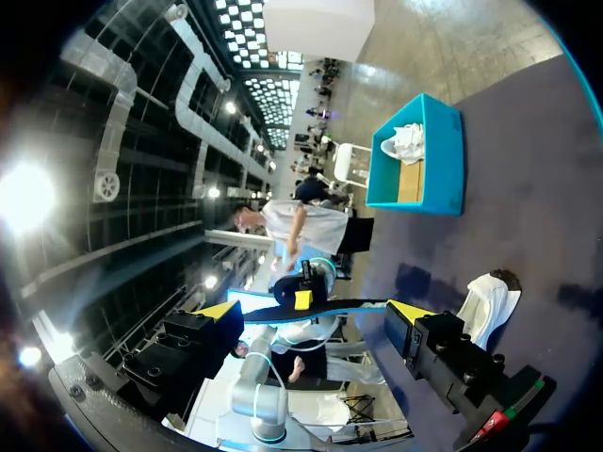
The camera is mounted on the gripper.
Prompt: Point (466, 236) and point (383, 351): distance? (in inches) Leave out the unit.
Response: 22.1

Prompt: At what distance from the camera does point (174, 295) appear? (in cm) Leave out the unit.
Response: 403.7

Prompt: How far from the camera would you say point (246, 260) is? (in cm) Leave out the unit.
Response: 655.9

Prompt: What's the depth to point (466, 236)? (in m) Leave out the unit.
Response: 0.376

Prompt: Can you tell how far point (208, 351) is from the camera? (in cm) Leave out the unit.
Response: 7.0

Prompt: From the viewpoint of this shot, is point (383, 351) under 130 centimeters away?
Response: yes

